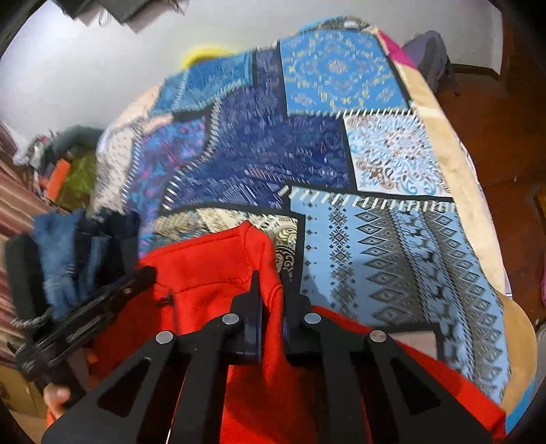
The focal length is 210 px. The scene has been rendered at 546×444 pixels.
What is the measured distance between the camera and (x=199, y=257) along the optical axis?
144 millimetres

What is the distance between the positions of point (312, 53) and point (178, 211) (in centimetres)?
33.6

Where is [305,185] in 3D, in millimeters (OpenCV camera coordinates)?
(37, -39, 194)

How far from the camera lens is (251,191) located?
186mm

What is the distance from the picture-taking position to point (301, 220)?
0.17m

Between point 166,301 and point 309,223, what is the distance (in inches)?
5.26

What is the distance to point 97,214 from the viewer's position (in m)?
0.25

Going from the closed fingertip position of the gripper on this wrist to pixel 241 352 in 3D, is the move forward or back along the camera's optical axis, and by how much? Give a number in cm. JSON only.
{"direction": "back", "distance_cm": 6.3}

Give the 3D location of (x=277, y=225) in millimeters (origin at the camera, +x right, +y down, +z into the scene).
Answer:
(9, -1, 171)

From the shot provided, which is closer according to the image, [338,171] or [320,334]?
[320,334]

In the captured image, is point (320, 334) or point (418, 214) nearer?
point (320, 334)

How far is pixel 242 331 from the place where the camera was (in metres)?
0.07

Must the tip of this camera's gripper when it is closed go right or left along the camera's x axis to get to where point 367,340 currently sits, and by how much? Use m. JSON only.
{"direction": "right", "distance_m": 0.036}

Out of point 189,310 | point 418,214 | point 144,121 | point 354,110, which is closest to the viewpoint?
point 189,310

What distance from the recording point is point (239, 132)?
28.7cm

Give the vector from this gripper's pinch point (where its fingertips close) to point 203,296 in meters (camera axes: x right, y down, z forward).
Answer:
(-0.045, 0.012, 0.006)

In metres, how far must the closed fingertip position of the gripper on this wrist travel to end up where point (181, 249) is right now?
0.07

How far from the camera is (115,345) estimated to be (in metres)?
0.12

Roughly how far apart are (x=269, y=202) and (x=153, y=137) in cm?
30.2

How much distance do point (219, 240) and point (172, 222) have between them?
7.8 cm

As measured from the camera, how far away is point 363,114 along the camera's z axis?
0.24m

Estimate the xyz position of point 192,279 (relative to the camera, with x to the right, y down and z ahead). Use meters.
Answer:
(-0.054, 0.039, 0.144)

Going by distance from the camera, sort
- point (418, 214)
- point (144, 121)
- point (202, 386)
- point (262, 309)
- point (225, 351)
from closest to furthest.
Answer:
1. point (202, 386)
2. point (225, 351)
3. point (262, 309)
4. point (418, 214)
5. point (144, 121)

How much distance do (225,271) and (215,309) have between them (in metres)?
0.03

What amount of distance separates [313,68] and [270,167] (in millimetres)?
226

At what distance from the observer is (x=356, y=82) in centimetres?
25.2

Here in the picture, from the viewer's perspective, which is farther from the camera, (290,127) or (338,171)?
(290,127)
